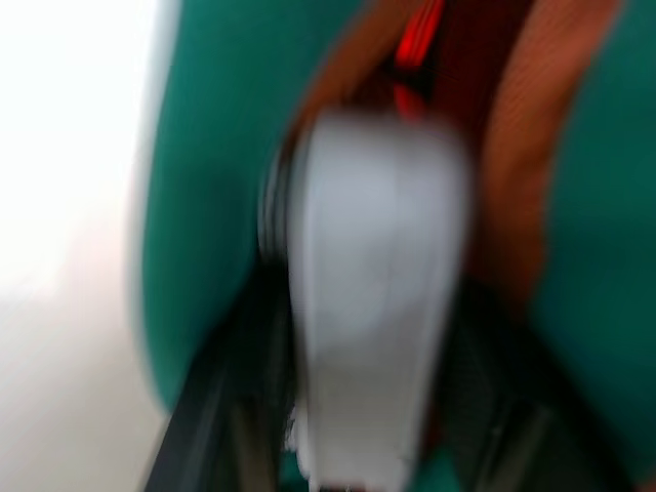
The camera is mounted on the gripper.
So how far is the white box at pixel (374, 306) from the spot at (313, 293)?

Around 1.0 cm, point to point.

So how far is the spot at (296, 273) from the spot at (551, 296)?

Around 4.2 cm, point to point.

So how far is the spot at (374, 268) from the spot at (542, 333)?

Around 3.1 cm, point to point.

So how far is the spot at (410, 397) from the spot at (316, 409)?

Around 1.8 cm, point to point.

